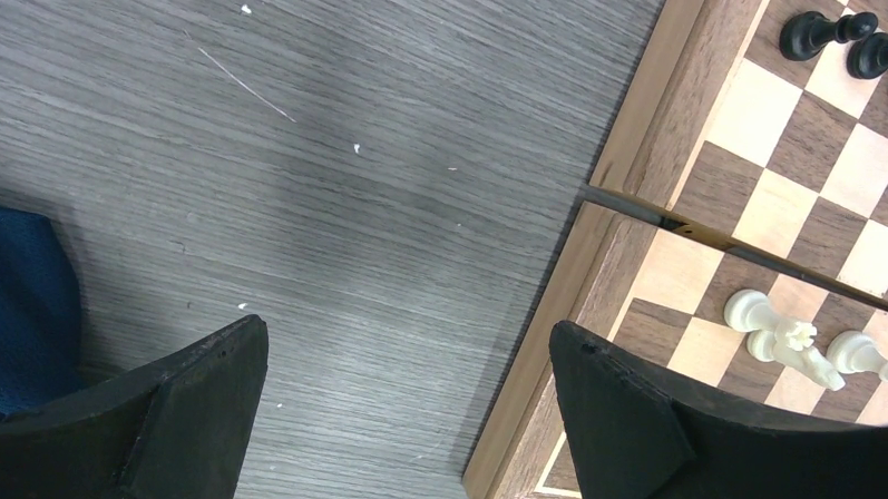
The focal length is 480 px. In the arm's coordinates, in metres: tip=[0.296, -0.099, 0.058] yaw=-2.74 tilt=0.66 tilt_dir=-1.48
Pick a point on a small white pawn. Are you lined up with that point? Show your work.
Small white pawn: at (854, 355)
Where the gripper would land if lowered vertically: (383, 288)
Error right in the picture ≈ 0.198 m
Error up in the picture ≈ -0.033 m
Picture right, in the arm's axes = (cos(yaw), sin(yaw)) = (cos(-2.74), sin(-2.74)) = (-0.920, -0.391)
Picture up, in the arm's axes = (-sin(yaw), cos(yaw)) = (0.391, -0.920)
Move = error right × picture right + error up × picture up = 0.198 × (-0.920, -0.391) + (-0.033) × (0.391, -0.920) = (-0.195, -0.047) m
Goal = tip + move = (0.296, -0.099) + (-0.195, -0.047) = (0.101, -0.146) m
Distance to move = √((-0.195)² + (-0.047)²) = 0.201 m
Lined up (within 0.02 m)? 0.201 ≥ 0.02, so no
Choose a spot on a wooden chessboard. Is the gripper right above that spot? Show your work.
Wooden chessboard: at (744, 150)
Where the gripper would land if lowered vertically: (383, 288)
Error right in the picture ≈ 0.131 m
Error up in the picture ≈ 0.053 m
Picture right, in the arm's axes = (cos(yaw), sin(yaw)) = (cos(-2.74), sin(-2.74)) = (-0.920, -0.391)
Picture up, in the arm's axes = (-sin(yaw), cos(yaw)) = (0.391, -0.920)
Move = error right × picture right + error up × picture up = 0.131 × (-0.920, -0.391) + 0.053 × (0.391, -0.920) = (-0.100, -0.100) m
Goal = tip + move = (0.296, -0.099) + (-0.100, -0.100) = (0.196, -0.199) m
Distance to move = √((-0.100)² + (-0.100)²) = 0.141 m
Lined up (within 0.02 m)? 0.141 ≥ 0.02, so no
